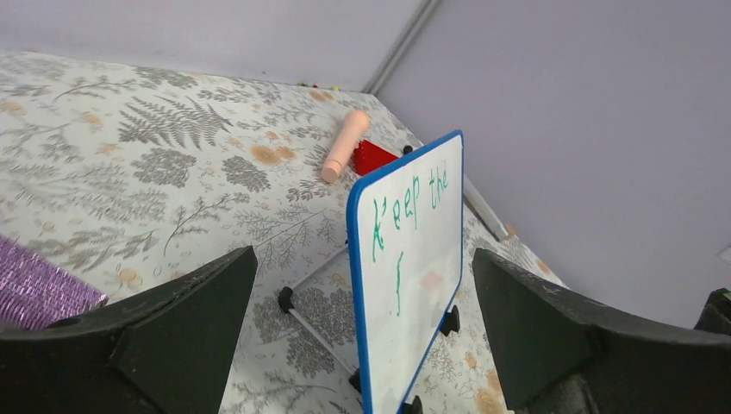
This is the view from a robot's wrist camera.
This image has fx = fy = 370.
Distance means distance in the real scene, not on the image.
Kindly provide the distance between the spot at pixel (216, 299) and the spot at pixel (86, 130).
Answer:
35.6 centimeters
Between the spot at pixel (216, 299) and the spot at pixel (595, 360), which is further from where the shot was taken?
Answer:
the spot at pixel (216, 299)
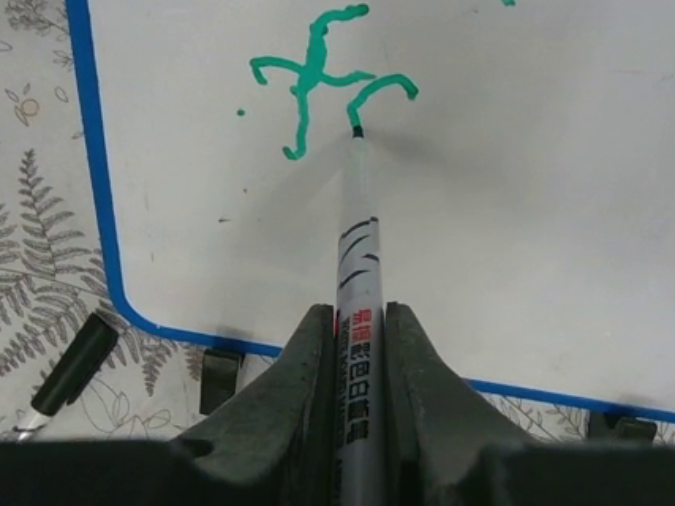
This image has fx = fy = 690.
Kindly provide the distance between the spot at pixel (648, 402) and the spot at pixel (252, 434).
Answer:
21.7 centimeters
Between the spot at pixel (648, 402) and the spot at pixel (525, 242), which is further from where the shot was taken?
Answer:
the spot at pixel (648, 402)
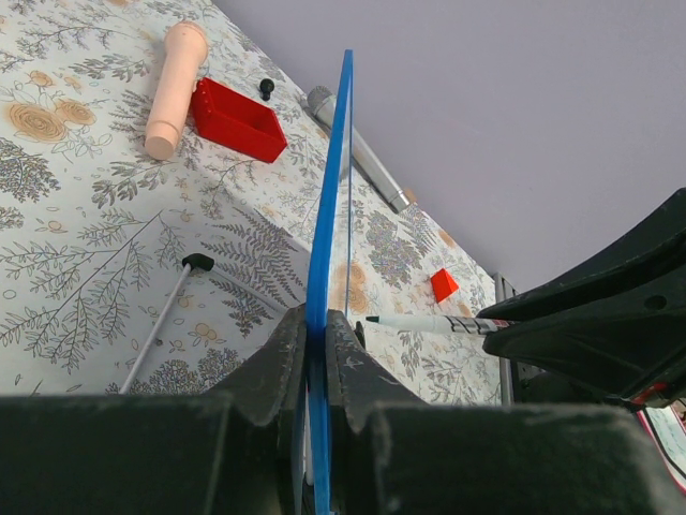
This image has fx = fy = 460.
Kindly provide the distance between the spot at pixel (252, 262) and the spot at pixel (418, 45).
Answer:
50.9 centimeters
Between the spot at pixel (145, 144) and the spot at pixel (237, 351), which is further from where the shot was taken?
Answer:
the spot at pixel (145, 144)
